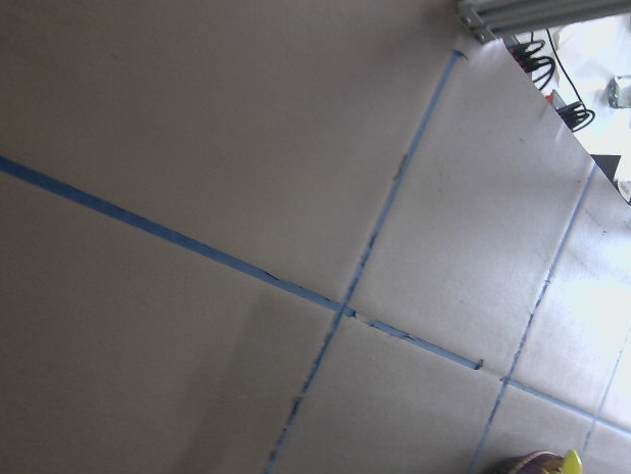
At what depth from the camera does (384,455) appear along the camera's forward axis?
24.38 inches

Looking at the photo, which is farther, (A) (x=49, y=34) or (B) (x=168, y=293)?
(B) (x=168, y=293)

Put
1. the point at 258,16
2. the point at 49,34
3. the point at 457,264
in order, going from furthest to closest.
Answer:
the point at 457,264, the point at 258,16, the point at 49,34

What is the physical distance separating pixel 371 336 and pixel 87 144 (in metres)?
0.37

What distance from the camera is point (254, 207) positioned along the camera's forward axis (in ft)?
1.48

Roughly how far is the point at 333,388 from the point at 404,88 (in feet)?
1.15

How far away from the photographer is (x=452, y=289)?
645 millimetres

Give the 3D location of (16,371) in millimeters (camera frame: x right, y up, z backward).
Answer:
(-226, -102, -357)

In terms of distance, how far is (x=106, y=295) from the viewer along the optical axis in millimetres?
387

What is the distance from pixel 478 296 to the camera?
681 mm

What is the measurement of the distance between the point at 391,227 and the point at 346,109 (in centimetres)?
14.9

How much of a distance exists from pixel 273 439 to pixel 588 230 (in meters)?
0.66

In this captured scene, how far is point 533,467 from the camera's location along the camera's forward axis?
780 mm

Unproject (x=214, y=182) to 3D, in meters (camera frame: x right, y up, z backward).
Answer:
(-0.090, 0.049, -0.425)

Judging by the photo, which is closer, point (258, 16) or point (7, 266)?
point (7, 266)

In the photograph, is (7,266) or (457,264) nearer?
(7,266)

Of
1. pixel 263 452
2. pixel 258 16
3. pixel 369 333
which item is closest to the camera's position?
pixel 258 16

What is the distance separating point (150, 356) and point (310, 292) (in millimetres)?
173

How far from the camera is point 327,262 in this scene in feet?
1.68

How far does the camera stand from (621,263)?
0.94m

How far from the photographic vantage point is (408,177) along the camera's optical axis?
22.15 inches

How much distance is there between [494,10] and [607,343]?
0.75m

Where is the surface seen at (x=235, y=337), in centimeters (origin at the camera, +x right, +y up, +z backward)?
(-7.8, -9.8, -46.2)
